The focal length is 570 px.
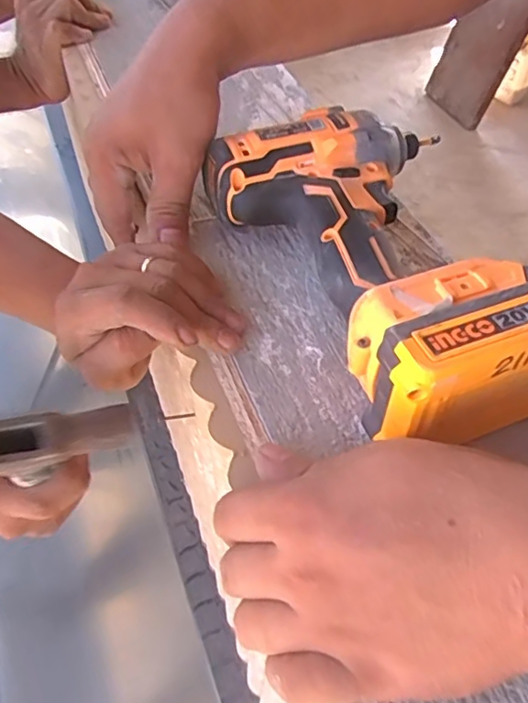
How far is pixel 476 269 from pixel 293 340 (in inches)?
4.21

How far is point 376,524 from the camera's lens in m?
0.199

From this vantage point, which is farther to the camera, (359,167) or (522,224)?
(522,224)

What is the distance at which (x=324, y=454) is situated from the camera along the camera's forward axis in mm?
279

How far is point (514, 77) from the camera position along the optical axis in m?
2.231

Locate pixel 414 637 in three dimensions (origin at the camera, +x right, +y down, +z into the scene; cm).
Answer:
(5.1, 9.7, 19.1)

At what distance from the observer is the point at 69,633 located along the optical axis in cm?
138.5

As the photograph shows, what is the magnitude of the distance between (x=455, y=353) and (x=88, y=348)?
0.203 m

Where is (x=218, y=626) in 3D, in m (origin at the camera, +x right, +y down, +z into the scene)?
(-0.046, 0.282, 0.585)

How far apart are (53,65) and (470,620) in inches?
23.68

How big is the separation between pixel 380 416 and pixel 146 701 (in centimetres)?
136.8

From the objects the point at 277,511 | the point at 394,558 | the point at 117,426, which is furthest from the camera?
the point at 117,426

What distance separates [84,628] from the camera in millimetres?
1410

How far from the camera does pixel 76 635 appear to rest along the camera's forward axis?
138.8 centimetres

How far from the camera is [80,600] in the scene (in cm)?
143.9

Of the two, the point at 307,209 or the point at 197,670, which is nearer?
the point at 307,209

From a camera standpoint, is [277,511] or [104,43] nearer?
[277,511]

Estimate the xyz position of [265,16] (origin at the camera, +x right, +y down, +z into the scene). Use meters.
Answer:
(0.001, -0.201, 0.338)

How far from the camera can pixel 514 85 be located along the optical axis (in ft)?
7.395

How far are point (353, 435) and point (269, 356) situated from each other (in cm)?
6.5

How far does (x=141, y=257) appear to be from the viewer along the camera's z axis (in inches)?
12.96

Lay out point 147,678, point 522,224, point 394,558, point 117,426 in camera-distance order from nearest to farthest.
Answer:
point 394,558, point 117,426, point 147,678, point 522,224
